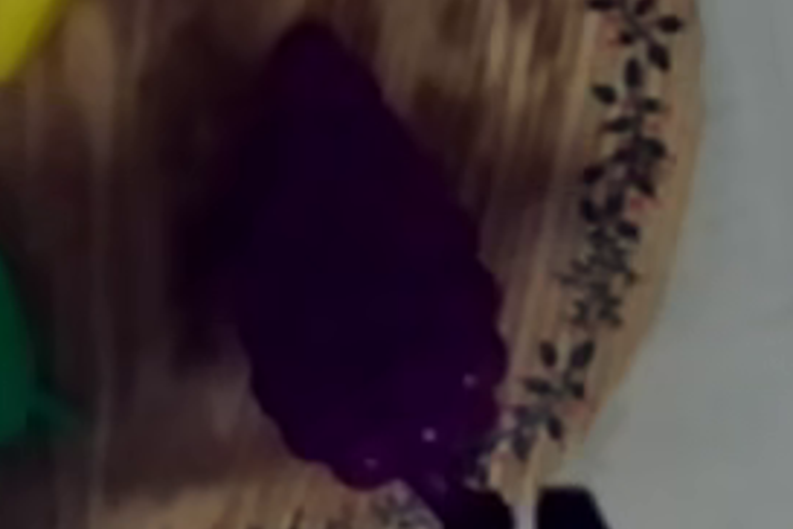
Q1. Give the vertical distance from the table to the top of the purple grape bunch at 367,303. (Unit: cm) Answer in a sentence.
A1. Measured up from the table, the highest point of the purple grape bunch at 367,303 is at 4.8 cm.

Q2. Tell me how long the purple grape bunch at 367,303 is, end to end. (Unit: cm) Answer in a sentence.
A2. At full length, the purple grape bunch at 367,303 measures close to 9.9 cm.

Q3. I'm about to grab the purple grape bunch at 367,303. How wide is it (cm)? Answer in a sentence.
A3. The real width of the purple grape bunch at 367,303 is roughly 5.7 cm.

